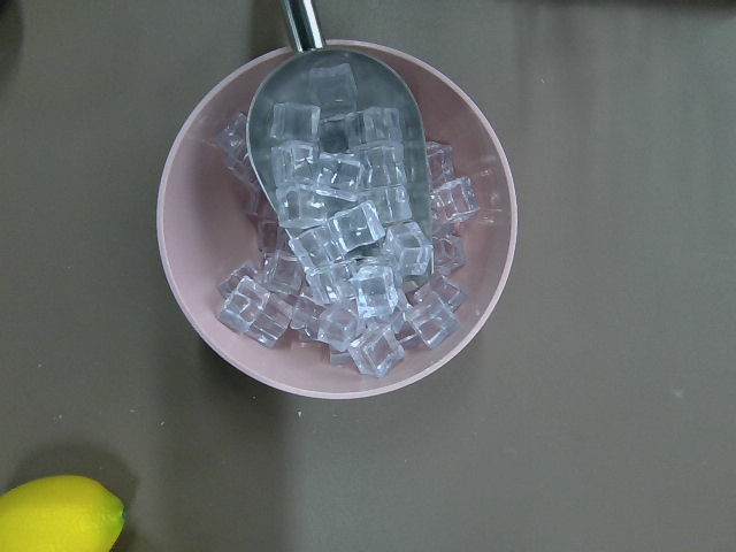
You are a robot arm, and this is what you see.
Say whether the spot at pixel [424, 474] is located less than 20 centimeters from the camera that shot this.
no

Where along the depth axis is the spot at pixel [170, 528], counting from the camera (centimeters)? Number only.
38.0

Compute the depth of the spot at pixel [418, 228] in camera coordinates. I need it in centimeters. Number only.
30.6

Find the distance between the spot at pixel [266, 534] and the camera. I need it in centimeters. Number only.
38.1

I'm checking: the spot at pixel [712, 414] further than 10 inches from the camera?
yes

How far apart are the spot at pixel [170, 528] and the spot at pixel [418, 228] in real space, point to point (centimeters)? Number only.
27.9

